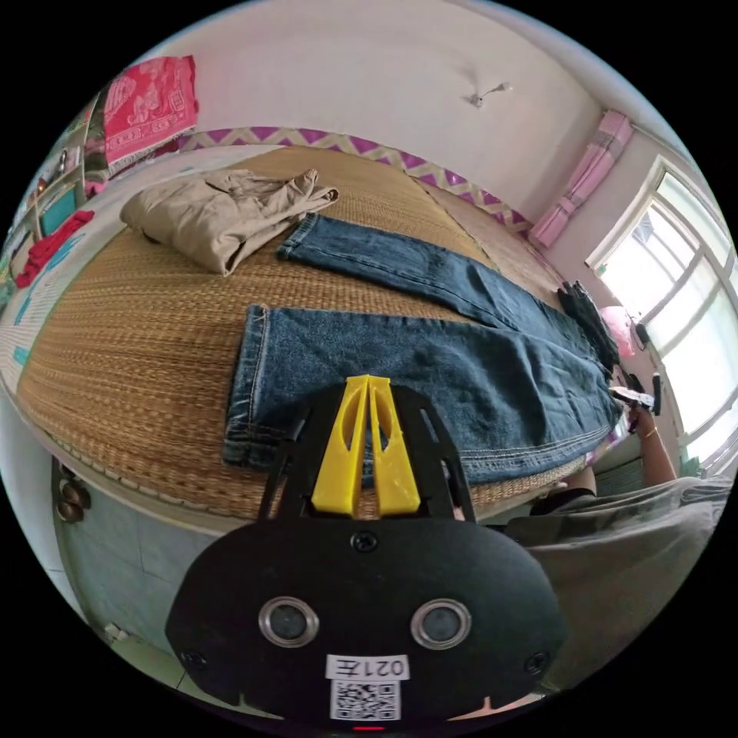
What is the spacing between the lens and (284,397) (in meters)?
0.143

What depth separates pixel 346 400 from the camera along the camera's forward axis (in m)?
0.103

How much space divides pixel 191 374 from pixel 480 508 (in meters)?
0.265

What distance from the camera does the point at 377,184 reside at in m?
0.616

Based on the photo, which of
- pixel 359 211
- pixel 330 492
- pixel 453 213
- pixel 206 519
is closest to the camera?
pixel 330 492

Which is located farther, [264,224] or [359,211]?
[359,211]

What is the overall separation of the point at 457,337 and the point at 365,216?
330 mm

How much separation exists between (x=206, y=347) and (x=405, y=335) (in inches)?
7.48

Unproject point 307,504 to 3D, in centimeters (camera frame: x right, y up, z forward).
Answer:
(-2.0, -4.2, 6.1)

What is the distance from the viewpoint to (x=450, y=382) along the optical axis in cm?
20.4

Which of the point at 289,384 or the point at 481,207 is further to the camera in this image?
the point at 481,207

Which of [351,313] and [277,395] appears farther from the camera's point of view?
[351,313]

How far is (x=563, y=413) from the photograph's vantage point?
9.94 inches

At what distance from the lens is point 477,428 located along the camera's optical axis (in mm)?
185

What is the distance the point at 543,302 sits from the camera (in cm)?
50.5

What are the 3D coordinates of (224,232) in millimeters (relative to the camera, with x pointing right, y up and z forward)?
(-159, 154, 173)

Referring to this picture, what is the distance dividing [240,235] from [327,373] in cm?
20.2

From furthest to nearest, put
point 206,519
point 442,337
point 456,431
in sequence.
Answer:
point 442,337 > point 456,431 > point 206,519

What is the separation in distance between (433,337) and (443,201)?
42.62 inches

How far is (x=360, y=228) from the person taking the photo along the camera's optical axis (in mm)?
318

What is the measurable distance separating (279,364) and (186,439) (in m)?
0.088

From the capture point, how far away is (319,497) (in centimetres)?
6.2

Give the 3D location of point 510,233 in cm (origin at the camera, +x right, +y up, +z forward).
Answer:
(104.9, 106.3, 122.3)
